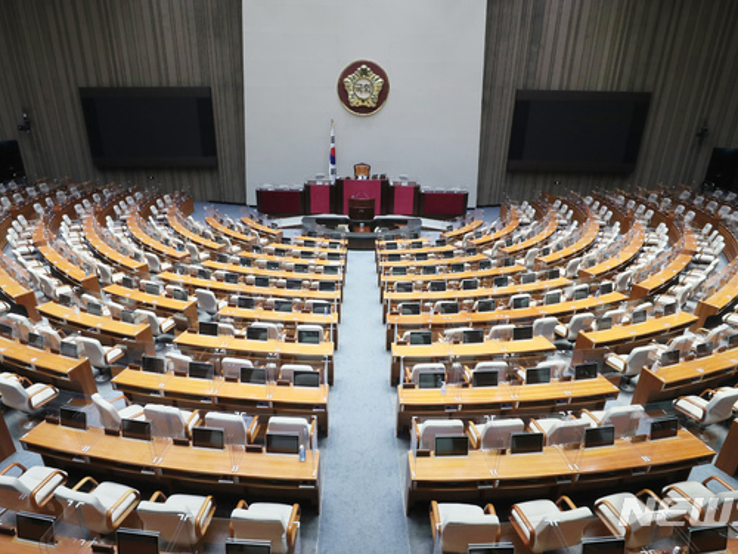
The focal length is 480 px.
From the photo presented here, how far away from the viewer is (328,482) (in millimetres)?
6460

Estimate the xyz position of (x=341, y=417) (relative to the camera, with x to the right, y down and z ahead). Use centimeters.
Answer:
(-45, 229, 785)

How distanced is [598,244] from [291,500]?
42.4 feet

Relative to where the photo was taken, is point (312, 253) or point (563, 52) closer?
point (312, 253)

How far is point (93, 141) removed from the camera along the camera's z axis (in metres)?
22.3

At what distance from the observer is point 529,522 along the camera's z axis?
4.95 metres

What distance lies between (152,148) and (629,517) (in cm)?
2322

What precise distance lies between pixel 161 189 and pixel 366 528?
21122 millimetres

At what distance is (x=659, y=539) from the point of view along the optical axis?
481cm

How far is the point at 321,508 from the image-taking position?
5995 millimetres

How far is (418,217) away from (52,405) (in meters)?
15.7

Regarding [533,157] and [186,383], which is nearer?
[186,383]

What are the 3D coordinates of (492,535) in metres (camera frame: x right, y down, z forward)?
(1.21, 2.54, 4.75)

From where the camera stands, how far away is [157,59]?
21.5 m

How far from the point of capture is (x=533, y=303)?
10.5 metres

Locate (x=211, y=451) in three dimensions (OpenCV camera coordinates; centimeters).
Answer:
(-190, 211, 582)

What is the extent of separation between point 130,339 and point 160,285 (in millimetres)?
2216

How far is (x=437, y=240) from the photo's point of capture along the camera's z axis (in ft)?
56.8

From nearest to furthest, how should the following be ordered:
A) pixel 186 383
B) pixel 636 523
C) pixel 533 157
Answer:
pixel 636 523
pixel 186 383
pixel 533 157

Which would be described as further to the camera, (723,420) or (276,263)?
(276,263)

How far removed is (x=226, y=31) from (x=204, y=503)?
21134 mm

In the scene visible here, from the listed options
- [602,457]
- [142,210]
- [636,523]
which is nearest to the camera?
[636,523]

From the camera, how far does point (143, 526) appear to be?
497 cm
